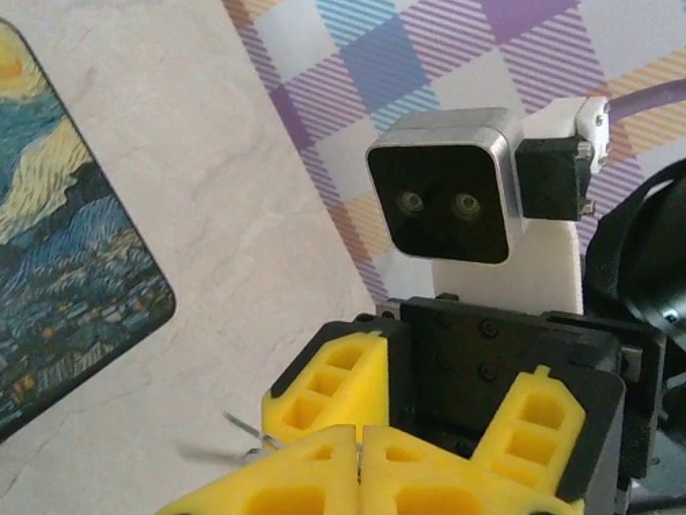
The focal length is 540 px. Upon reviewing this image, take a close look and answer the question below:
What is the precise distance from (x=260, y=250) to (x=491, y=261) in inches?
15.26

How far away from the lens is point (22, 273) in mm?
237

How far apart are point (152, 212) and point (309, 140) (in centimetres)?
34.0

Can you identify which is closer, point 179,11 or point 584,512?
point 584,512

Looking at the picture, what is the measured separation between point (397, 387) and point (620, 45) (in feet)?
1.795

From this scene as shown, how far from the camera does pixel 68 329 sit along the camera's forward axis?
0.247m

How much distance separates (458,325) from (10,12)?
0.393 metres

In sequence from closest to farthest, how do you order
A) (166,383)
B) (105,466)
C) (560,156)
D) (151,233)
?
(560,156) < (105,466) < (166,383) < (151,233)

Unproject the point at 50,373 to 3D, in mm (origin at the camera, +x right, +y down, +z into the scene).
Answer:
(-127, 50, 234)

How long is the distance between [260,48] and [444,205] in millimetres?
626

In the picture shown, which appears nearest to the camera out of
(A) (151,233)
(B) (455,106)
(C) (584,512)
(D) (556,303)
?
(C) (584,512)

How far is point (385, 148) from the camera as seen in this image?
0.155 metres

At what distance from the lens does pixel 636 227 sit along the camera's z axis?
209 mm

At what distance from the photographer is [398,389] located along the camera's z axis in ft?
0.578

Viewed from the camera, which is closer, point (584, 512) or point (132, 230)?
point (584, 512)

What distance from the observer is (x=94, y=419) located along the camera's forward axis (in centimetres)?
33.3

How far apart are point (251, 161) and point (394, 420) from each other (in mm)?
435

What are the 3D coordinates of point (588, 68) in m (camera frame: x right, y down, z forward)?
(0.272, -0.209, 0.578)

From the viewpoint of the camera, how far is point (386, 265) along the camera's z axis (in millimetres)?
749

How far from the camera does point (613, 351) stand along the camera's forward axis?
142 mm

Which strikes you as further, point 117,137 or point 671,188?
point 117,137

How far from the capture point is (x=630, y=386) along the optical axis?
15.6cm

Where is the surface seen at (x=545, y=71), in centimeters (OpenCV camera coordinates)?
(22.9, -21.1, 59.4)
